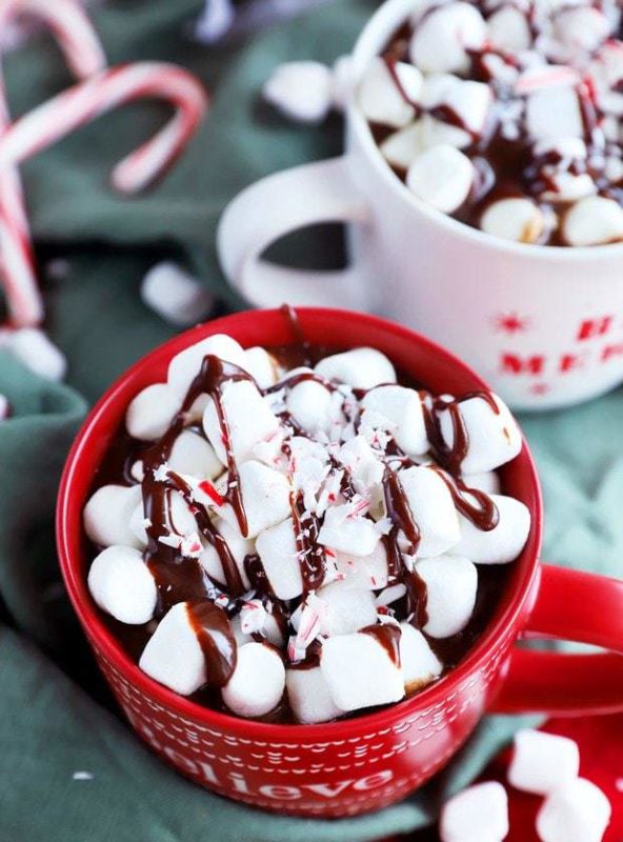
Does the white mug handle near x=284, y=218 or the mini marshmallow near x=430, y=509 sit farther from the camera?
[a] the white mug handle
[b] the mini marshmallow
a
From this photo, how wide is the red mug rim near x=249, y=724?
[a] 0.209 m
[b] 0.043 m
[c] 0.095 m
c
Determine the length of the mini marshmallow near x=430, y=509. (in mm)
18 mm
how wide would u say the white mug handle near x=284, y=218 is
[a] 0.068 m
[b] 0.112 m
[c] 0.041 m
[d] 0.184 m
c
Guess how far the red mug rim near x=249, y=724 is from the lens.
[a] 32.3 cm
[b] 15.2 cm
a
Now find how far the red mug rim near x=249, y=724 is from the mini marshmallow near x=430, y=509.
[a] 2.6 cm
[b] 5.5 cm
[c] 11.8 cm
b
